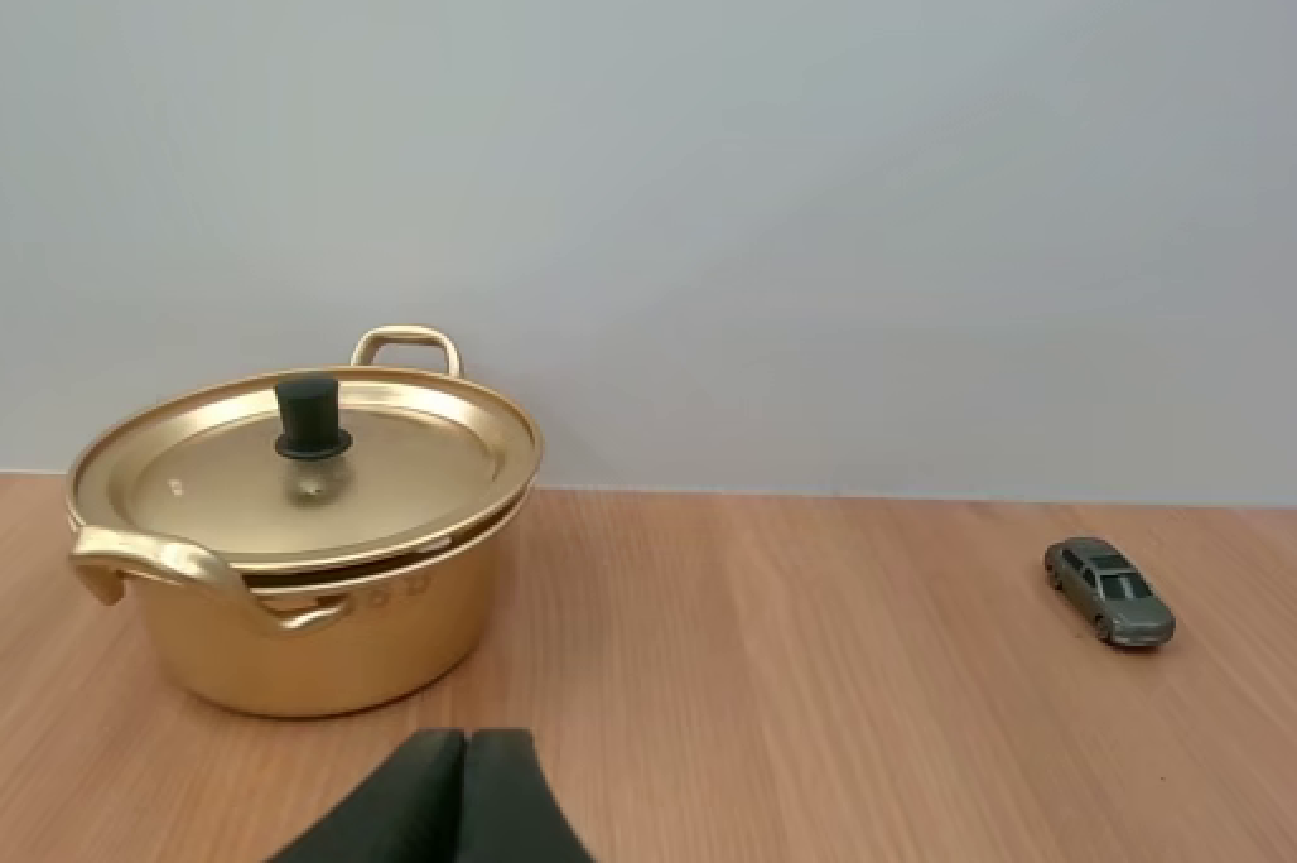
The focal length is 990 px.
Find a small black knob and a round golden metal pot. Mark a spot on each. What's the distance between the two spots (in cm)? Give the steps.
Small black knob: at (311, 420), depth: about 34.6 cm
Round golden metal pot: at (321, 639), depth: about 32.1 cm
Gap across the image: about 7.5 cm
Depth gap = 34.6 - 32.1 = 2.5 cm
Straight-line distance = sqrt(gap across the image^2 + depth gap^2) = sqrt(7.5^2 + 2.5^2) = 7.9 cm
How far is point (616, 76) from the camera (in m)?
0.408
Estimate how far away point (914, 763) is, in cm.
33.1
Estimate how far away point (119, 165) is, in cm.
43.0
